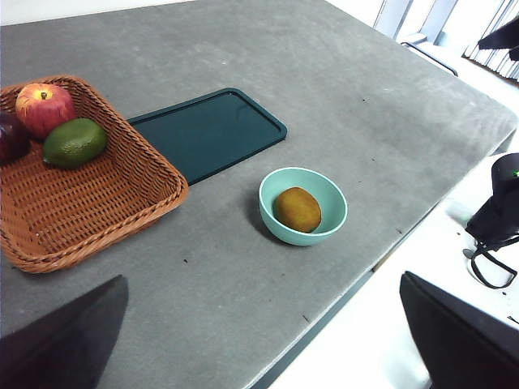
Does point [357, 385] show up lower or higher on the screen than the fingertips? Point [357, 385] is lower in the image.
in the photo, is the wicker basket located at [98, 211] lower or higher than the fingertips The wicker basket located at [98, 211] is higher in the photo.
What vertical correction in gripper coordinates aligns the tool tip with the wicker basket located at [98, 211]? Go 10.7 cm down.
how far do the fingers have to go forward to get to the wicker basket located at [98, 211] It's 31.4 cm.
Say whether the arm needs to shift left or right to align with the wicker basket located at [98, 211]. Going by the photo, left.
